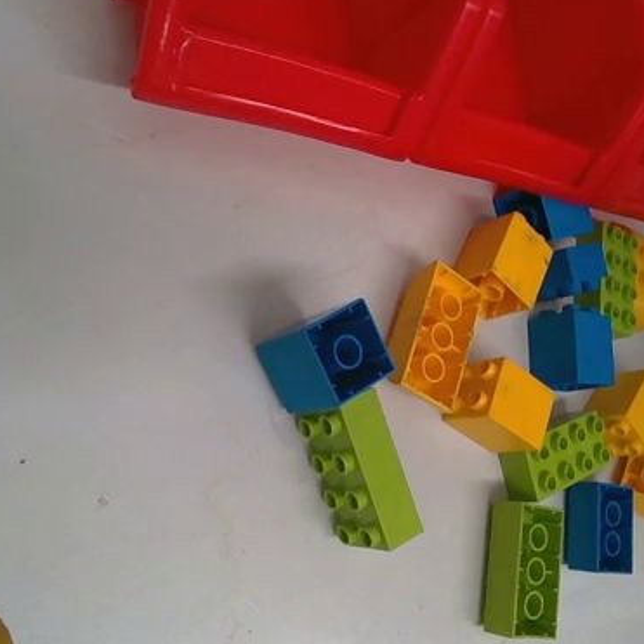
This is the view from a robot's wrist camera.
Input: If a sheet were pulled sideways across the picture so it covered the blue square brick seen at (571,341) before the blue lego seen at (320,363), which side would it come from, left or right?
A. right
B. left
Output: A
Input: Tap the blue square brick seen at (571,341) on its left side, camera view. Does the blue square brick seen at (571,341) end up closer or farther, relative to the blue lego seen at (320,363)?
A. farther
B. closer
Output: A
